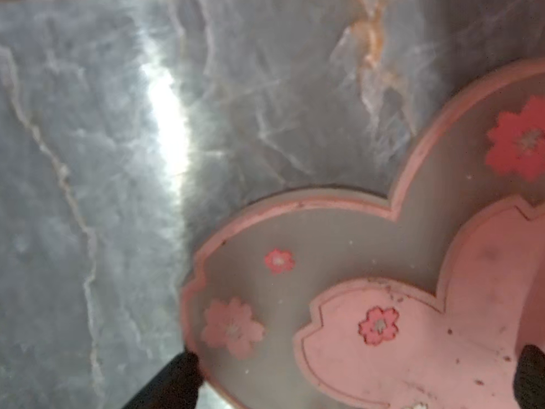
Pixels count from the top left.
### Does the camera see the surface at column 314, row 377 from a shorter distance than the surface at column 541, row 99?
nope

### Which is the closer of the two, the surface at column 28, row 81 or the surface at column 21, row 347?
Going with the surface at column 28, row 81.

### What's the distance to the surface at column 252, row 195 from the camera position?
About 8.8 cm from the camera.

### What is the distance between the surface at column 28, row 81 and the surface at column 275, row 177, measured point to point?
Best guess: 5.1 cm.

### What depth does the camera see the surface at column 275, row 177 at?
It's about 8.5 cm away.

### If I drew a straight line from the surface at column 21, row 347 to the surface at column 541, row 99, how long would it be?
Around 13.4 cm, point to point.

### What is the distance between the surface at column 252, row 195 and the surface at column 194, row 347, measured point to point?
roughly 4.1 cm

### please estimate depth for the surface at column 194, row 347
Depth: 10.5 cm.

